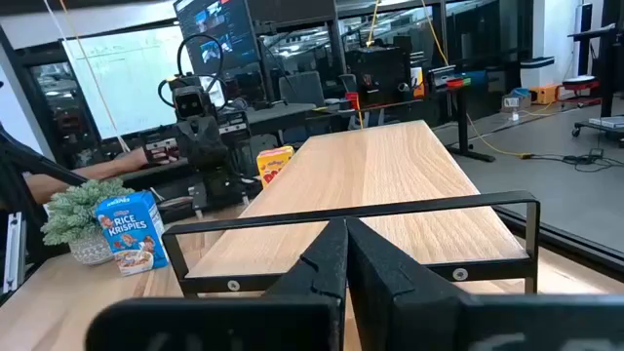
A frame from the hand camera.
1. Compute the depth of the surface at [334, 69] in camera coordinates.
Its depth is about 374.8 cm.
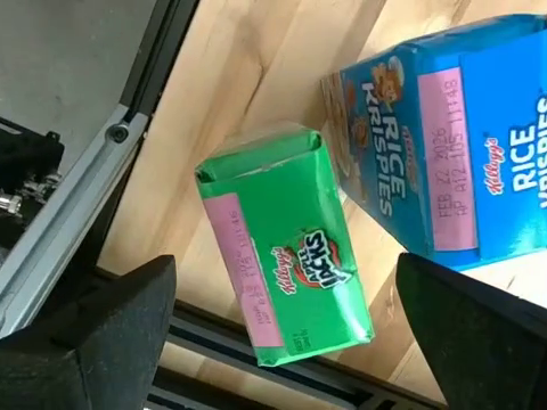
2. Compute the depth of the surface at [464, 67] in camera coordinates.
Its depth is about 10.4 cm.
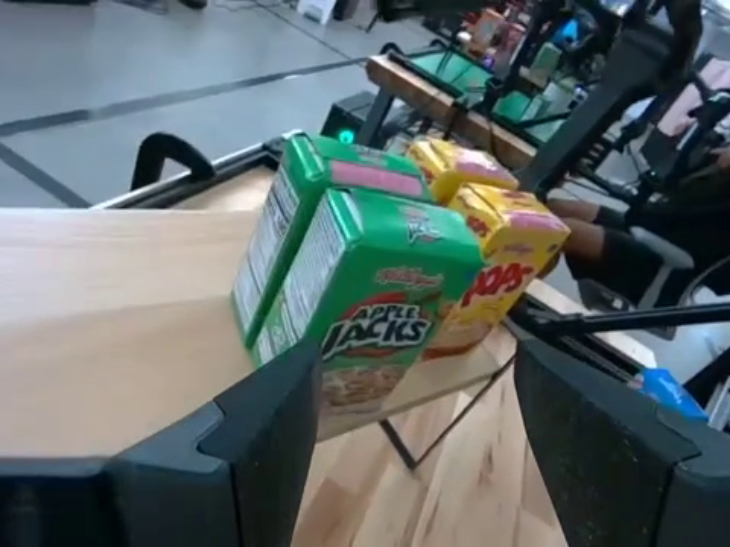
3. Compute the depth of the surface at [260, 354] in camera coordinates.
Its depth is about 26.7 cm.
